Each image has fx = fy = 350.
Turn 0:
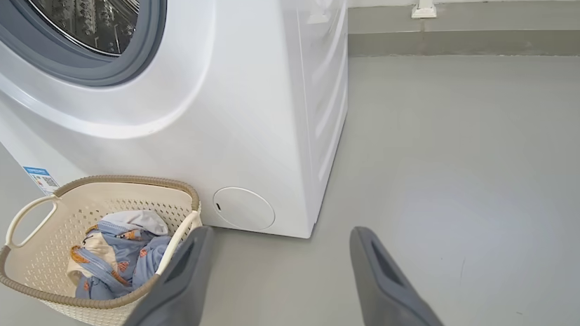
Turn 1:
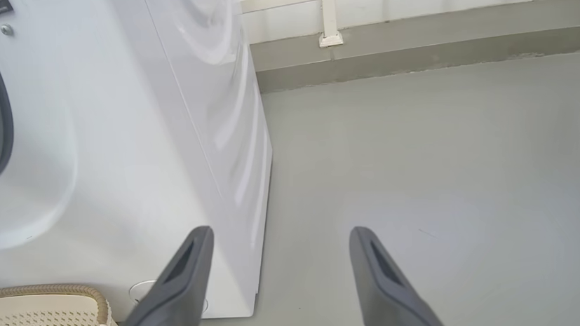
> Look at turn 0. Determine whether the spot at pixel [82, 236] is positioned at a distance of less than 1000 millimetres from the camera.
yes
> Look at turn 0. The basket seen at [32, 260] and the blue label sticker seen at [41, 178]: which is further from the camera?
blue label sticker
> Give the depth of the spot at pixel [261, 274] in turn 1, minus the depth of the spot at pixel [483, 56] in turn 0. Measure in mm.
-458
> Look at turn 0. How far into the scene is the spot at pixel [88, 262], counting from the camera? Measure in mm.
467
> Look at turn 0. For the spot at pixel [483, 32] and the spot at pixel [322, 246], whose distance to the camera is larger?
spot at pixel [483, 32]
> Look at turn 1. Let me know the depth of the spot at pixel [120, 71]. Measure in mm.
247
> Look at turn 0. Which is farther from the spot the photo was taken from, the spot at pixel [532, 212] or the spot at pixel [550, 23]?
spot at pixel [550, 23]
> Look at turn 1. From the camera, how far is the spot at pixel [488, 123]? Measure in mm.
764
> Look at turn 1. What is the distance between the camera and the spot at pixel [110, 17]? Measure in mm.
227
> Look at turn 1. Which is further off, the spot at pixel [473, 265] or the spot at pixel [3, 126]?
spot at pixel [473, 265]
